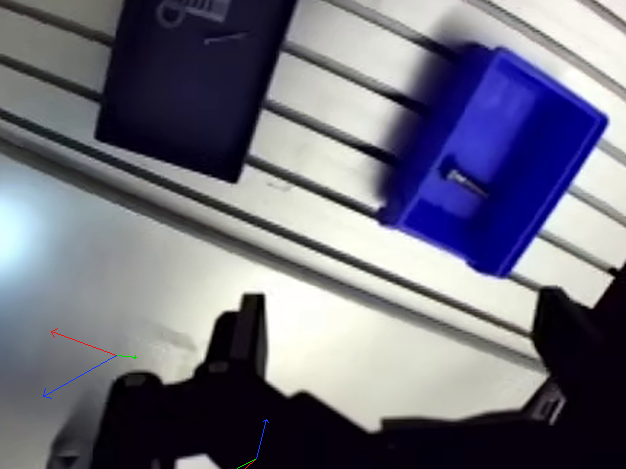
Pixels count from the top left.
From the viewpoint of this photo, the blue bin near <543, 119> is 42.5 centimetres away.
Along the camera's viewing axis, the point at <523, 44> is 40.6 centimetres out.
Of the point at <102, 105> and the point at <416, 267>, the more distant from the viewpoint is the point at <416, 267>.
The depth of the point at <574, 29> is 39.8 centimetres.
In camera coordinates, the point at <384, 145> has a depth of 45.1 centimetres.
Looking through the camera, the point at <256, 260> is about 49.2 centimetres away.
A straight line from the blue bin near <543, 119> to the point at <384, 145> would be 13.6 centimetres long.
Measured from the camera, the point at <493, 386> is 54.6 centimetres away.
